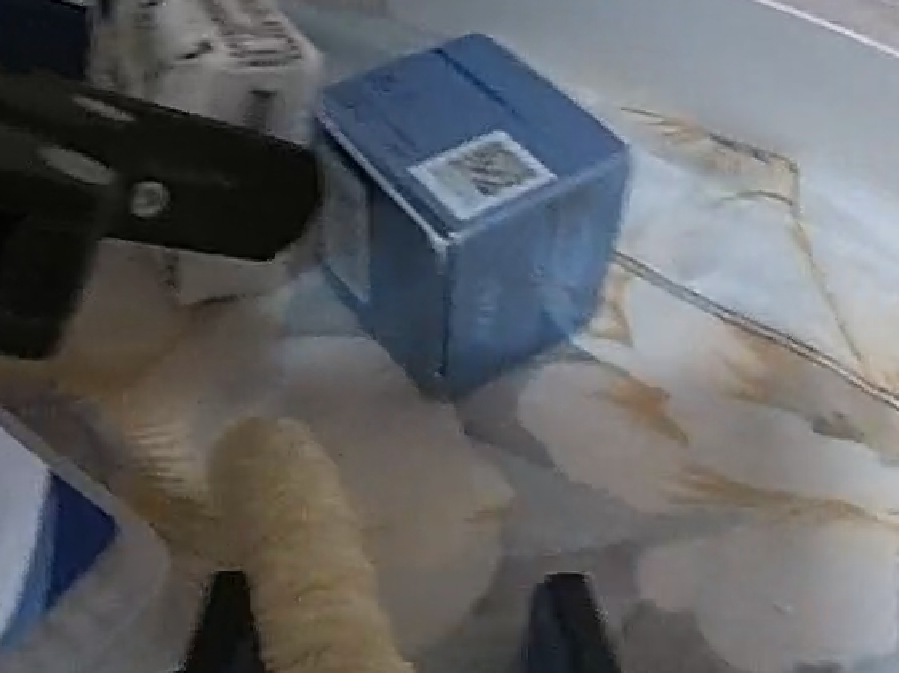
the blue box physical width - 5.6cm
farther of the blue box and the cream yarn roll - The blue box
